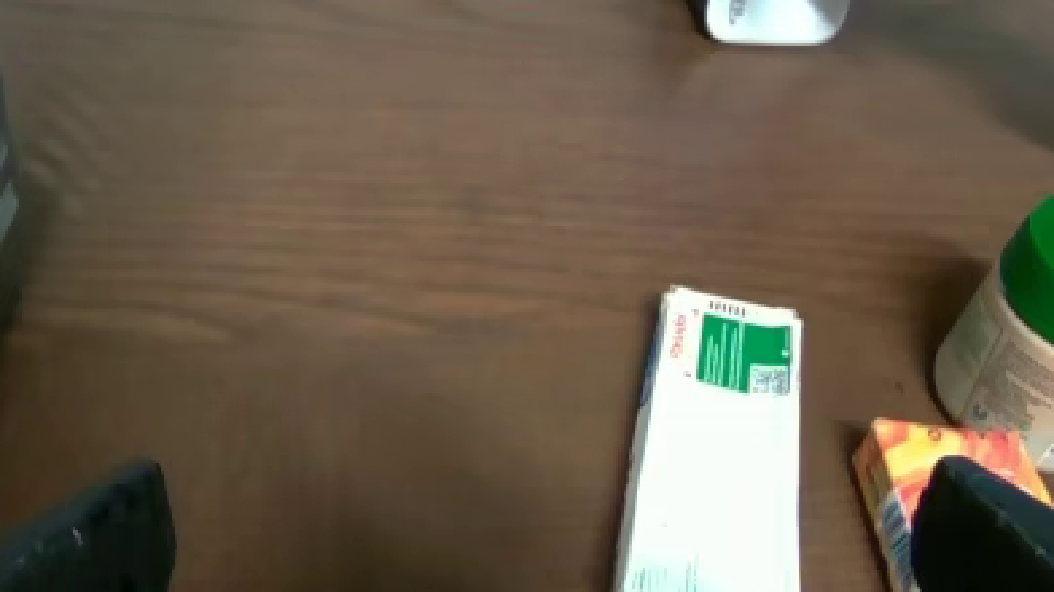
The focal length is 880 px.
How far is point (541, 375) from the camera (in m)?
0.33
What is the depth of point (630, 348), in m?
0.34
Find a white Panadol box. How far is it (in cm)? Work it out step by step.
Position in the image: (708, 561)
Edges: (631, 471), (796, 495)
Span in pixels = √((796 − 631)² + (495 − 471)²) = 167 px
Actual span ≈ 5.3 cm
Depth = focal length × actual span / span in pixels = 880 × 5.3 / 167 = 27.9 cm
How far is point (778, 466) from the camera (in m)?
0.28
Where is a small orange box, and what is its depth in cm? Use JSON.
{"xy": [904, 448], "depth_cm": 28.7}
